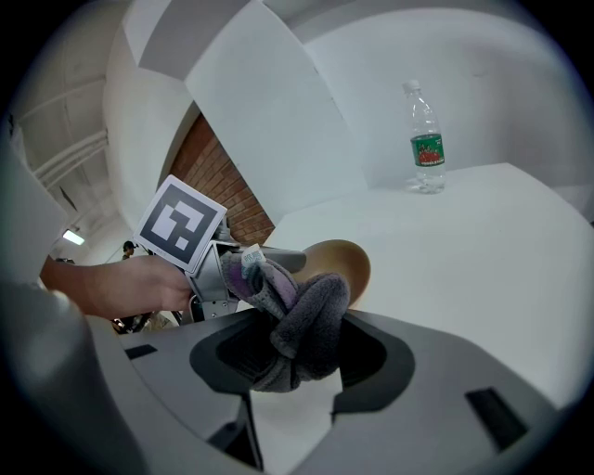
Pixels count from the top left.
(1) For this image, is the camera closer to the point at (251, 281) or not, when compared with the bowl at (345, 262)? Yes or no?
Solution: yes
(2) Which has more distance from the camera: the point at (242, 221) or the cloth at (303, 315)? Answer in a sentence.
Solution: Between the cloth at (303, 315) and the point at (242, 221), the object deeper in the scene is the point at (242, 221).
(3) How much distance separates the camera from the point at (396, 280)? Give it in centimetres. Tell me briefly.
Solution: The depth of the point at (396, 280) is 15.5 centimetres.
